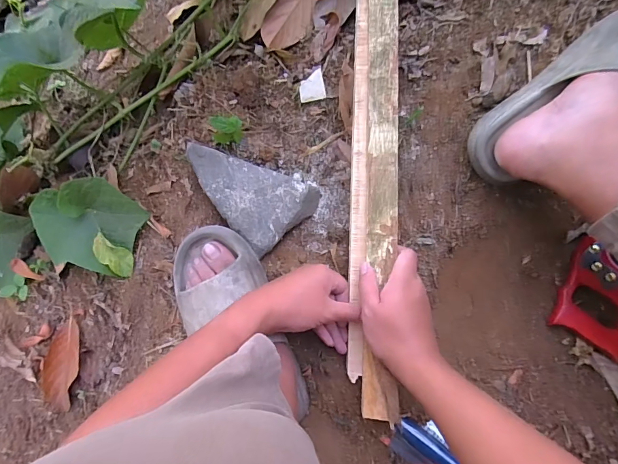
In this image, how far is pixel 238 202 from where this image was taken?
50.8 cm

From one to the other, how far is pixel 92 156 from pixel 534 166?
652 millimetres

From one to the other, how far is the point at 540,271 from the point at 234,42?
55.9 centimetres

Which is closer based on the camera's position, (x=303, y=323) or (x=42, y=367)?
(x=303, y=323)

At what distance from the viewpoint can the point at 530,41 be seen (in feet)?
1.730

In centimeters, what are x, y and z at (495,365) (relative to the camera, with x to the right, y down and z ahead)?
(25.3, 18.0, 52.7)

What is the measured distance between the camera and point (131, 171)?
631 millimetres

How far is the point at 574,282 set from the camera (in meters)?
0.511

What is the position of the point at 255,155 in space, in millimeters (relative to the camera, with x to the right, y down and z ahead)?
(-79, -111, 566)

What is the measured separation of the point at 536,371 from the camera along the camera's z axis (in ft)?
1.704

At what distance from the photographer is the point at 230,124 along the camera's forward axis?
0.529 m

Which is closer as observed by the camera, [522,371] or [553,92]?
[553,92]

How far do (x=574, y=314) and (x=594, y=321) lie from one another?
22 millimetres

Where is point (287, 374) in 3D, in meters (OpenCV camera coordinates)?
(-0.026, 0.167, 0.456)

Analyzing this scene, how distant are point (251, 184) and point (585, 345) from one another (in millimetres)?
485

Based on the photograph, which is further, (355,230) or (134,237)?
(134,237)

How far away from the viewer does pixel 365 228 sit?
19.22 inches

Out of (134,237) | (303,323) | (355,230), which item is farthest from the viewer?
(134,237)

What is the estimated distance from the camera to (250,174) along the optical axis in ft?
1.664

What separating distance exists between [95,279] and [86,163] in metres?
0.196

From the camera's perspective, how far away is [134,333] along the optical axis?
59.3 centimetres

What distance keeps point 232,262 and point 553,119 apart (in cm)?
39.9

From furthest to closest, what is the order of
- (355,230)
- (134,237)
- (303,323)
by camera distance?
1. (134,237)
2. (355,230)
3. (303,323)
